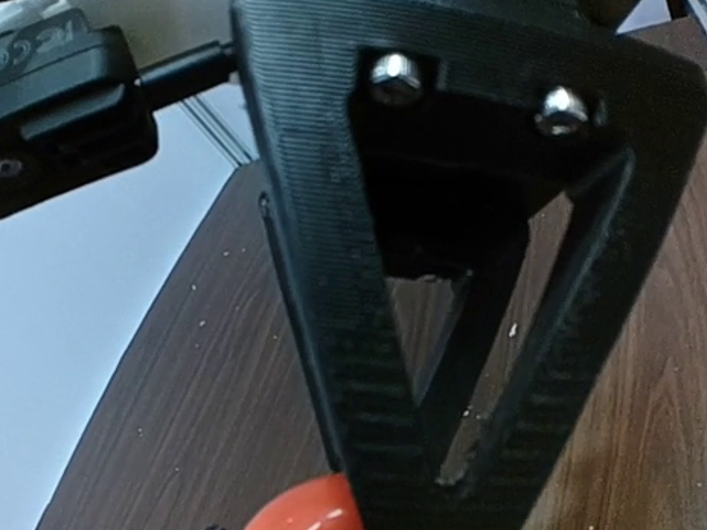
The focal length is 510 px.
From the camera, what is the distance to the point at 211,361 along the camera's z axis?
1.590 feet

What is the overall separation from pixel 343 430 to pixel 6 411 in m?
0.638

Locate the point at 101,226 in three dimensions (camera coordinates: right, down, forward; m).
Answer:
(-0.355, -0.058, 0.662)

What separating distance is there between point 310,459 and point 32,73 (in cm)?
30.9

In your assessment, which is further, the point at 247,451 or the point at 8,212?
the point at 247,451

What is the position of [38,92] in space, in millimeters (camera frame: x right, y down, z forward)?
(-56, -32, 77)

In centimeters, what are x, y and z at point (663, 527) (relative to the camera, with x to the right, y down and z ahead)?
(14.2, 11.8, 18.3)

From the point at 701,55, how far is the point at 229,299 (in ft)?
1.765

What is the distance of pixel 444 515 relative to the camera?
59 millimetres

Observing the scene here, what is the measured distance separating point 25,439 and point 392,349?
651 millimetres

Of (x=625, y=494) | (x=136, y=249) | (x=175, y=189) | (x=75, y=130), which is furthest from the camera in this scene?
(x=175, y=189)

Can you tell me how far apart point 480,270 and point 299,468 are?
0.264 metres

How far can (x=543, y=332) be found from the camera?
2.46 inches

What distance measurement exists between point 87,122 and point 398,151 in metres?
0.060

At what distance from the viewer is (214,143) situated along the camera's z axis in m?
0.849

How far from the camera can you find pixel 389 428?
5.8 centimetres

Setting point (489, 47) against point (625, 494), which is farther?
point (625, 494)

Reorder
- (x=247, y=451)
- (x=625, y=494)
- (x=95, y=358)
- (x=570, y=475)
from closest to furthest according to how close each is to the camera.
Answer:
(x=625, y=494)
(x=570, y=475)
(x=247, y=451)
(x=95, y=358)

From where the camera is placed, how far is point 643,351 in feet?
0.816

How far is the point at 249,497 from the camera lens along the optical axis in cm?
33.9

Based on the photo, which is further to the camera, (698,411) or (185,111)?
(185,111)

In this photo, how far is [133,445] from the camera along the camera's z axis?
471mm

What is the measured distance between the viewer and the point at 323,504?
8.0 centimetres
